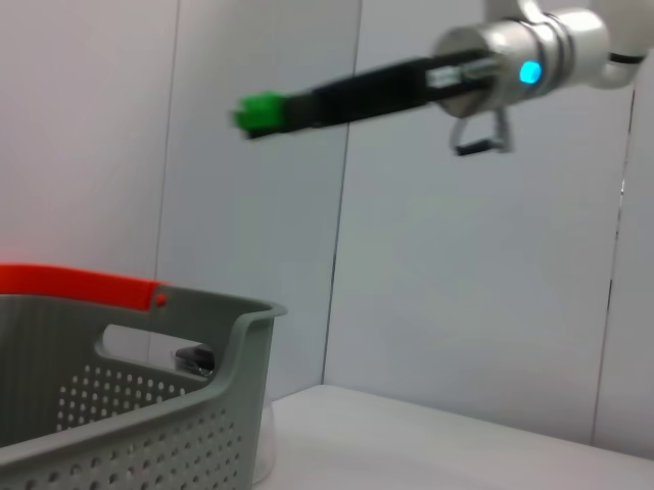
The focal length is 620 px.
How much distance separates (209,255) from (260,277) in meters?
0.110

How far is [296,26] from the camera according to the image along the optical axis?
81.9 cm

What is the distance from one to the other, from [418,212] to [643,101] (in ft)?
1.071

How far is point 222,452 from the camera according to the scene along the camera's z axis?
347mm

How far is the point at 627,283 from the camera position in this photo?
82.0 cm

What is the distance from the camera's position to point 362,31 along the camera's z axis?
97.3 centimetres

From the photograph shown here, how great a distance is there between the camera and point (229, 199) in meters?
0.734

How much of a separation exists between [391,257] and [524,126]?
26.6 cm

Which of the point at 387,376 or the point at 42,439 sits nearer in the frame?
the point at 42,439

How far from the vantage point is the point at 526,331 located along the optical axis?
869mm

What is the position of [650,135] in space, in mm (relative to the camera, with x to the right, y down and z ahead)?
(426, -148, 813)

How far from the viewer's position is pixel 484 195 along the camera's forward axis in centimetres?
89.4

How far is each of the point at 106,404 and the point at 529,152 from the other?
2.134 feet

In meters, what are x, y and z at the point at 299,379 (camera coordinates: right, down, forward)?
(-0.031, 0.194, 0.930)

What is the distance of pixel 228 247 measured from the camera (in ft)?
2.434

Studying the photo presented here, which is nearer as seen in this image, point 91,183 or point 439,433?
point 91,183

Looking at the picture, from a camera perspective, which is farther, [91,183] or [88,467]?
[91,183]

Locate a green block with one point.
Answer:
(258, 111)
